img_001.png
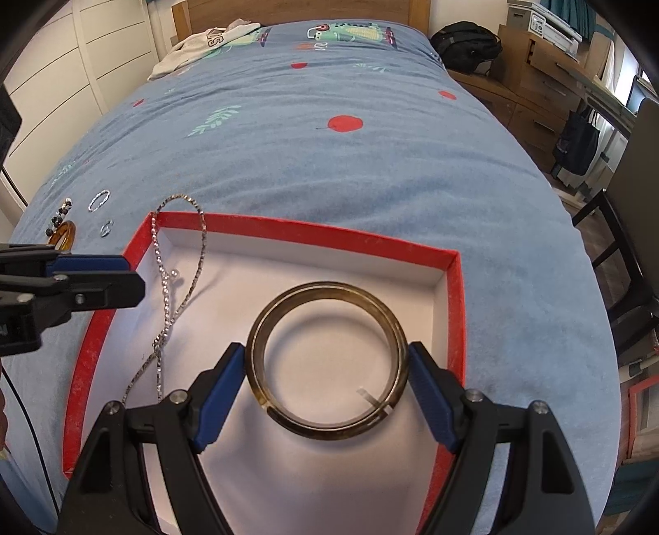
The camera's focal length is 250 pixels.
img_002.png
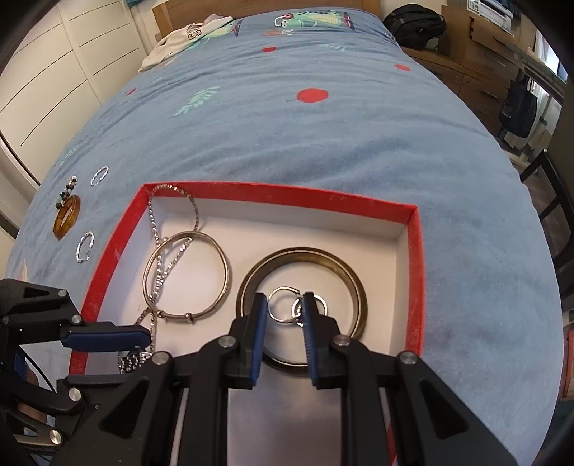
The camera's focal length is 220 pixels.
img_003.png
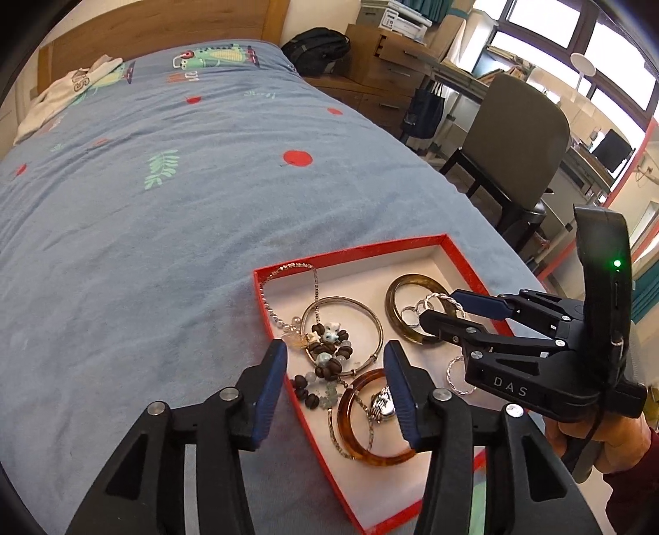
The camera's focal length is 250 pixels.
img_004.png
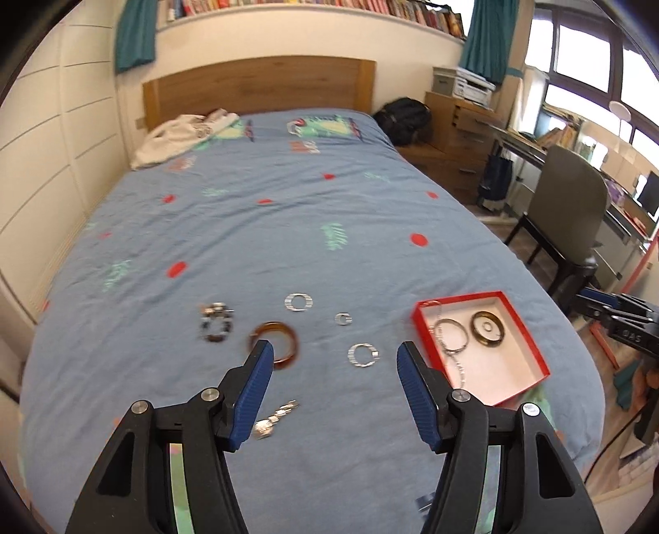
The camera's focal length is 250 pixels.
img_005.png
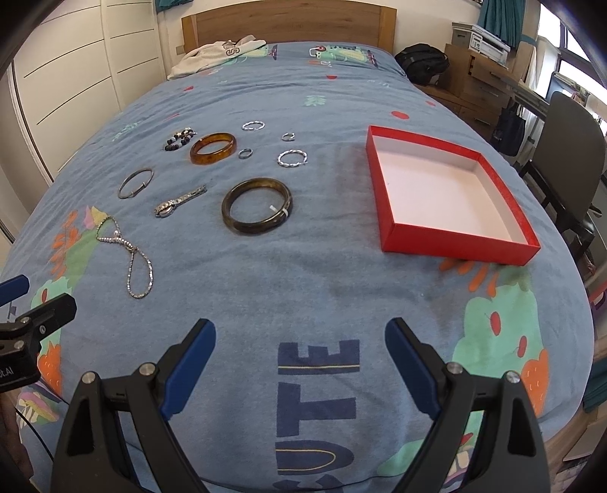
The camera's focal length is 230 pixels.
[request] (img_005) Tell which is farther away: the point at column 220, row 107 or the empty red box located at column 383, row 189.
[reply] The point at column 220, row 107
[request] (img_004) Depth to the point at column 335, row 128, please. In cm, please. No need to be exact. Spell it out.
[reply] One hundred fifteen centimetres
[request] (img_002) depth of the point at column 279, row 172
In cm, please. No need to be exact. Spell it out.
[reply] Eighteen centimetres
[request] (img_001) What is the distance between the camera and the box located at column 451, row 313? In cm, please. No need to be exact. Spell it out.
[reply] Eleven centimetres
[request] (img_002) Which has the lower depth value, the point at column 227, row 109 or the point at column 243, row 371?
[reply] The point at column 243, row 371
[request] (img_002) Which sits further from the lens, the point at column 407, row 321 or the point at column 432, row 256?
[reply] The point at column 432, row 256
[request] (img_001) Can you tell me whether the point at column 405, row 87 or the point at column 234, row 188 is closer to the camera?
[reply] The point at column 234, row 188
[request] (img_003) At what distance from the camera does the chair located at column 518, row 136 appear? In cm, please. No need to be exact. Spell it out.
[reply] Sixty-two centimetres
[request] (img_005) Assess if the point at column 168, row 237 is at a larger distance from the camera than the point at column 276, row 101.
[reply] No
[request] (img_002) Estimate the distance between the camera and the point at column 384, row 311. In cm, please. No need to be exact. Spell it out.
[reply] Twelve centimetres
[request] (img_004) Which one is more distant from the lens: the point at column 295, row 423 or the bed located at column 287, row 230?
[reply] The bed located at column 287, row 230
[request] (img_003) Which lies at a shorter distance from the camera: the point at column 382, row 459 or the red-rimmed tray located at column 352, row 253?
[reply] The point at column 382, row 459
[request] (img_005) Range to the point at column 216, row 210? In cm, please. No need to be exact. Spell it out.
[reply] Twenty-five centimetres
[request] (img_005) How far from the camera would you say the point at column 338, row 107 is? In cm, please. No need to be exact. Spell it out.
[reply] Forty-three centimetres
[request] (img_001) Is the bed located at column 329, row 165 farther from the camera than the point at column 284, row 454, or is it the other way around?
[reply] The bed located at column 329, row 165
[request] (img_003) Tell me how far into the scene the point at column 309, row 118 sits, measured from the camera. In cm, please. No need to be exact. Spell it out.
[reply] Forty-six centimetres
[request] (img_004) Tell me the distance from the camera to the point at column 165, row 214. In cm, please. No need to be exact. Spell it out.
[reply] Fifty-nine centimetres
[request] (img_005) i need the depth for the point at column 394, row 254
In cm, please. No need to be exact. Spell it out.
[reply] Twenty centimetres
